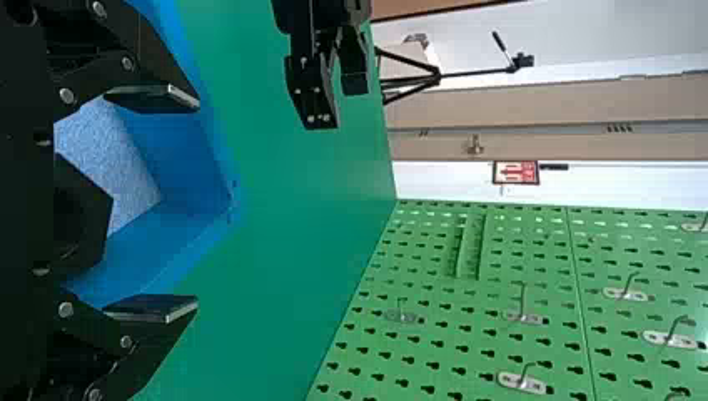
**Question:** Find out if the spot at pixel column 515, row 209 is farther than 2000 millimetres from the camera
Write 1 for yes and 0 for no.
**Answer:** 0

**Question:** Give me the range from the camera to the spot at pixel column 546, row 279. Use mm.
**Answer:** I'd estimate 822 millimetres.

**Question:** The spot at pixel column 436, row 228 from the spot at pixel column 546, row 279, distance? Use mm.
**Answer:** It comes to 325 millimetres.

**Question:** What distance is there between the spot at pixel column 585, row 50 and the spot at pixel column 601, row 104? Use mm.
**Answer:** Best guess: 547 millimetres.

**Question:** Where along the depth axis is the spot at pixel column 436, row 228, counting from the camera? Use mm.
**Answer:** The spot at pixel column 436, row 228 sits about 1054 millimetres away.

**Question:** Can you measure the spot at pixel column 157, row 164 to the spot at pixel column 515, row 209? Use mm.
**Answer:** Just about 959 millimetres.

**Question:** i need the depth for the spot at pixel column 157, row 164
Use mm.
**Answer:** It's 372 millimetres away.

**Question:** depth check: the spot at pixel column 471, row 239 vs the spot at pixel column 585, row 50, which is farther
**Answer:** My answer is the spot at pixel column 585, row 50.

